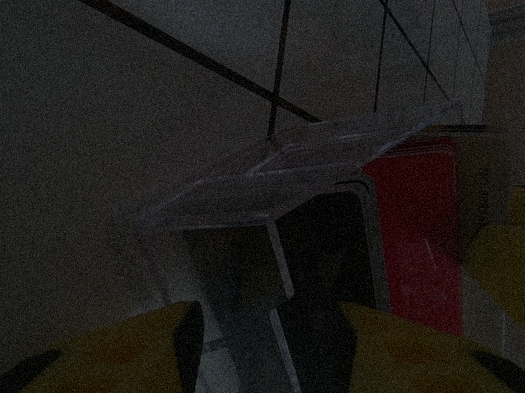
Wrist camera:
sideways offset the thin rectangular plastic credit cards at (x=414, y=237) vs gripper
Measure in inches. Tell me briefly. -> Roughly 1.9 inches to the right for the thin rectangular plastic credit cards at (x=414, y=237).
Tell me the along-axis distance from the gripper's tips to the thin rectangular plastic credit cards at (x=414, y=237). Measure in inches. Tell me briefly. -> About 0.9 inches, forward only.
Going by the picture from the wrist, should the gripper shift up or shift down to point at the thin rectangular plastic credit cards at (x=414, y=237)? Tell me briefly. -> Looks like up.
